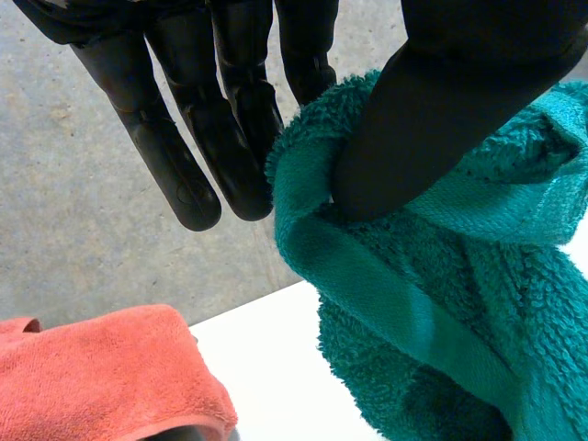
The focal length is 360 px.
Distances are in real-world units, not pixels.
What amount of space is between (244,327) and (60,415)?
0.348m

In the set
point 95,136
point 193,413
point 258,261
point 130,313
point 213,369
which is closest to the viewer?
point 193,413

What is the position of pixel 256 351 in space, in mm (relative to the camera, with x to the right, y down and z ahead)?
(-53, 179, 503)

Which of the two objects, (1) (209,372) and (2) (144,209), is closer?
(1) (209,372)

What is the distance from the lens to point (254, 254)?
0.695 meters

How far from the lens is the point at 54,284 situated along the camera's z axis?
582mm

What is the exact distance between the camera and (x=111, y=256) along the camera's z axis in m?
0.608

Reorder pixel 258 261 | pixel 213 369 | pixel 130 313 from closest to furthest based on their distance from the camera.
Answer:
pixel 130 313 < pixel 213 369 < pixel 258 261

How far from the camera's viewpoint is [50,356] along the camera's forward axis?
0.281 metres

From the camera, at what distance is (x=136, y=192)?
611mm

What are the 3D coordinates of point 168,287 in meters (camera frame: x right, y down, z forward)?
(-0.227, 0.114, 0.646)

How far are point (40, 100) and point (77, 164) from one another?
0.107m

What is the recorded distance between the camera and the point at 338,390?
0.376 metres

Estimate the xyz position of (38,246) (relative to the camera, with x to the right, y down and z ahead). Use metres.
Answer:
(-0.409, 0.037, 0.569)

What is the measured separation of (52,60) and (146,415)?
1.809 feet

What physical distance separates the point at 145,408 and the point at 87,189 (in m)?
0.430

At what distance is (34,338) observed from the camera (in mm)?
290

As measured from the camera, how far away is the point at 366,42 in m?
0.733

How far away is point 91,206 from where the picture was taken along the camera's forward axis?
0.590 m

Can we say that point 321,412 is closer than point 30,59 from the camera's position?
Yes

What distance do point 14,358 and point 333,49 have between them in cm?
68.9

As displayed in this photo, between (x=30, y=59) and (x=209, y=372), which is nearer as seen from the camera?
(x=209, y=372)

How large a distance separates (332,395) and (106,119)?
534 mm
